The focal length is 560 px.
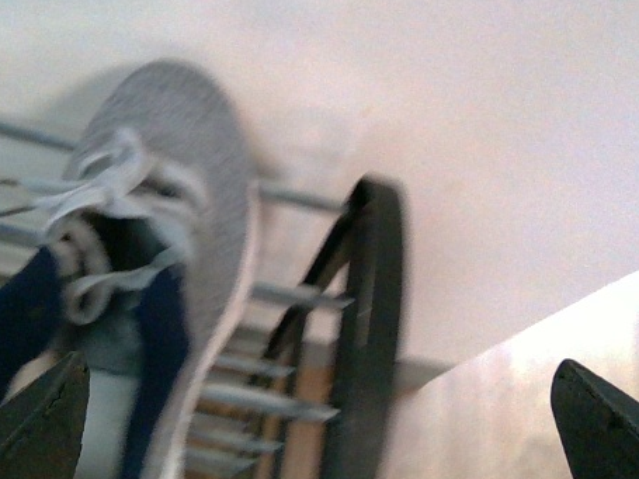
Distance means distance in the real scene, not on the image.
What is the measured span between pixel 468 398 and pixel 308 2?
0.722m

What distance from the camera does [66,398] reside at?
0.278 ft

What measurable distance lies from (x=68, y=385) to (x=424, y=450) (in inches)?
31.21

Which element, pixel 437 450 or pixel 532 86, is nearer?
pixel 532 86

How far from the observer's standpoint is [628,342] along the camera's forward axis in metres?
0.917

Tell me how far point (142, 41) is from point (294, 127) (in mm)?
95

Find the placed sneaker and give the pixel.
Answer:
(177, 186)

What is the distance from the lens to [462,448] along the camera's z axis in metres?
0.813

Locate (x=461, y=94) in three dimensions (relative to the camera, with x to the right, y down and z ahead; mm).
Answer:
(73, -75, 295)

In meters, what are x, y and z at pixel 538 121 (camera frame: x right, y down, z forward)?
(0.118, -0.064, 0.312)

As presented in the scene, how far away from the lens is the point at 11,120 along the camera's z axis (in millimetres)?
334

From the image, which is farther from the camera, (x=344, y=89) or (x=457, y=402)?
(x=457, y=402)

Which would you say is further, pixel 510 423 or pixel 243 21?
pixel 510 423

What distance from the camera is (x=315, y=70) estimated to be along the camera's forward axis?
28.5 cm

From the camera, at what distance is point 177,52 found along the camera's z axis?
278 millimetres

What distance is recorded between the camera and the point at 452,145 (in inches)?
13.09

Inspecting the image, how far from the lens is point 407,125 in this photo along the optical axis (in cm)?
31.9

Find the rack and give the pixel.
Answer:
[367,368]

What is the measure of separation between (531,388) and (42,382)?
0.884 m
